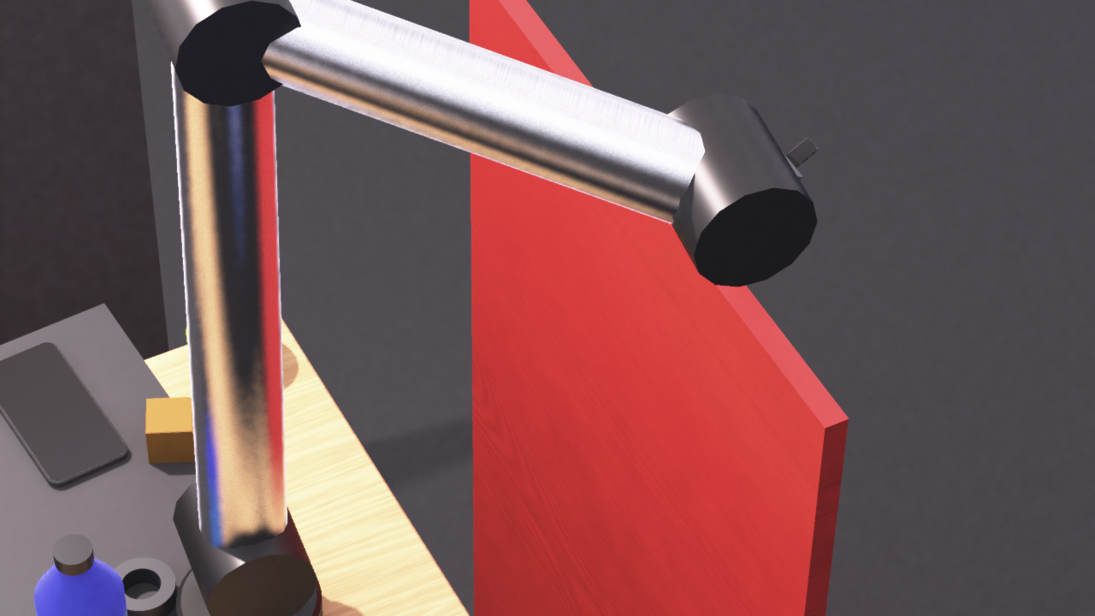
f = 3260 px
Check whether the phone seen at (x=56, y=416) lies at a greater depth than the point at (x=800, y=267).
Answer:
no
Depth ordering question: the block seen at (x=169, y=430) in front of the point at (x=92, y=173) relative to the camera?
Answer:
yes
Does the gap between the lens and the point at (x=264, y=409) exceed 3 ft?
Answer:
yes
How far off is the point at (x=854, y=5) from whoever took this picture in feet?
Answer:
13.5
